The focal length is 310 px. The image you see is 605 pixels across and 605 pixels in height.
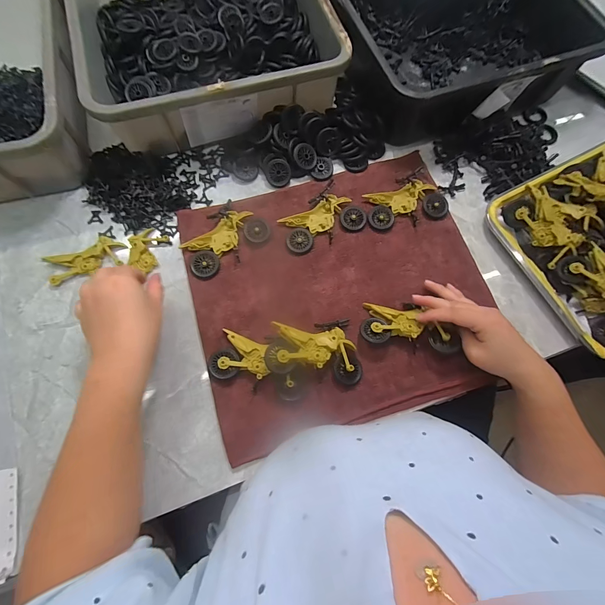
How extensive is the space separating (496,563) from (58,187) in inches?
24.61

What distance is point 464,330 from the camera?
0.368 m

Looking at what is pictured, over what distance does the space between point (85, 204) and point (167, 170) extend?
126 mm

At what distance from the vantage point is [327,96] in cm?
47.5

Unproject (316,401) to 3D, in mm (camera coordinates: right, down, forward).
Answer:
(17, 121, 374)

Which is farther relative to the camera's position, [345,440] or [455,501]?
[345,440]

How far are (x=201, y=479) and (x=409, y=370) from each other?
27.8 cm

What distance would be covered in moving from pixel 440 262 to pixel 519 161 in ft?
0.679

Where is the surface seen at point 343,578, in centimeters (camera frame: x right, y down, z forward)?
(2.4, 16.5, 18.4)

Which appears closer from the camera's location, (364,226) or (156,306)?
(156,306)

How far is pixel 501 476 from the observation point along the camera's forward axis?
0.850 feet

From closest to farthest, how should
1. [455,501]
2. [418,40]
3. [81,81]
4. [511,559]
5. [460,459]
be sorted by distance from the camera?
[511,559], [455,501], [460,459], [81,81], [418,40]

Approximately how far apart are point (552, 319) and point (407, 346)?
0.692ft

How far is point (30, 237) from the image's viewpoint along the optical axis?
1.429ft

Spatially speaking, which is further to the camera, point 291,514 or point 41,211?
point 41,211

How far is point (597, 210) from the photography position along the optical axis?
419 mm

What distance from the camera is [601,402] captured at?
1304 mm

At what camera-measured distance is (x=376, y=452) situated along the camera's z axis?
279mm

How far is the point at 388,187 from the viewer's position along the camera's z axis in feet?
1.542

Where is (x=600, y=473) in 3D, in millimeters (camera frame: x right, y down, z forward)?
(316, 182, 326)

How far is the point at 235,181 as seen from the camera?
467 mm

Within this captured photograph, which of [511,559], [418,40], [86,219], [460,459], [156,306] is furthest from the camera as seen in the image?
[418,40]

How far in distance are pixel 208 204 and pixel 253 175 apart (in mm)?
82
